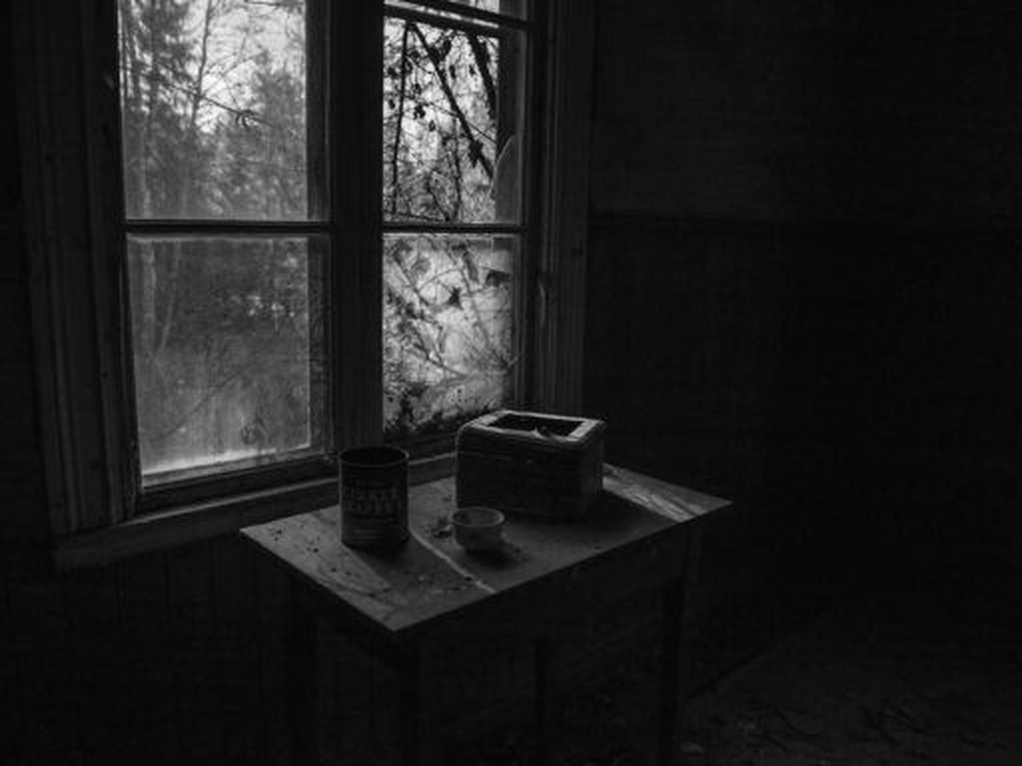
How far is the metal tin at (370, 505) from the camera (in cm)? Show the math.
Endpoints: (374, 446), (374, 552)
True size ~ 20.1 cm
Size in pixels = 552 - 446 = 106 px
Focal length ~ 860 px
Distance from the camera = focal length * true size / size in pixels = 860 * 20.1 / 106 = 163.1 cm
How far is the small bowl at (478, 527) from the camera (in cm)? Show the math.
Endpoints: (451, 523), (505, 523)
True size ~ 10.2 cm
Size in pixels = 505 - 451 = 54 px
Distance from the camera = focal length * true size / size in pixels = 860 * 10.2 / 54 = 162.4 cm
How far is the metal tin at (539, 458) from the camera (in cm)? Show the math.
Endpoints: (455, 465), (603, 465)
True size ~ 31.2 cm
Size in pixels = 603 - 455 = 148 px
Distance from the camera = focal length * true size / size in pixels = 860 * 31.2 / 148 = 181.3 cm
